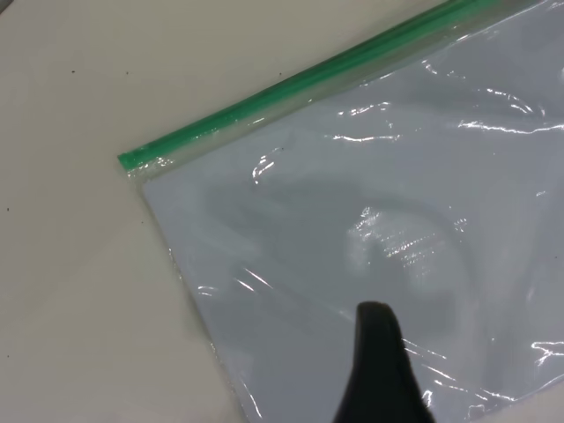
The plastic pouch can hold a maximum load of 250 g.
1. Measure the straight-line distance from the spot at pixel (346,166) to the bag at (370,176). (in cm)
1.6
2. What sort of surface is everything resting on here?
A plain, pale flat surface with dark specks
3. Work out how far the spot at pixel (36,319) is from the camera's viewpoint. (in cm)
33.5
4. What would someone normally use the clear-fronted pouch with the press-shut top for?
Storing and sealing small items
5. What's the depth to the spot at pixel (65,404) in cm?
33.4
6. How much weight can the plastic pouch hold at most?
250 g
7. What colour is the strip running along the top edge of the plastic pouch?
The strip is green.
